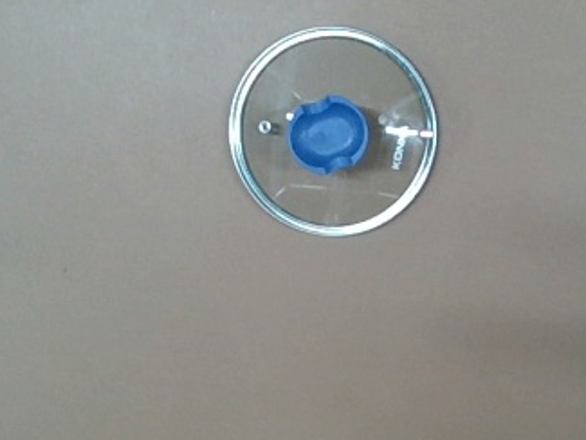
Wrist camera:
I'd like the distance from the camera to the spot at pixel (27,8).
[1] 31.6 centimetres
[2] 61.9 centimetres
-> [2] 61.9 centimetres
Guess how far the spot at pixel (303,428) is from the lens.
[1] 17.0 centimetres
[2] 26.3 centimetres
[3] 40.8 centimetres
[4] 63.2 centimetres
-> [4] 63.2 centimetres
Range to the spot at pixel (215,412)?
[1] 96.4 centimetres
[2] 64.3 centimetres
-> [2] 64.3 centimetres
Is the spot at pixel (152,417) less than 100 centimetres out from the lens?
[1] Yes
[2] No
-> [1] Yes
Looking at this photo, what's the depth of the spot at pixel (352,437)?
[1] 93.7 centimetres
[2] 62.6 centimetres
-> [2] 62.6 centimetres
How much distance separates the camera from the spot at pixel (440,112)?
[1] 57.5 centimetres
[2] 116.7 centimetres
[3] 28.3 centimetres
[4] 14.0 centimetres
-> [1] 57.5 centimetres
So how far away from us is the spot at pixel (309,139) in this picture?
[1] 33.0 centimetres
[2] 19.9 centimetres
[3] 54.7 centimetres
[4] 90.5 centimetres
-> [3] 54.7 centimetres
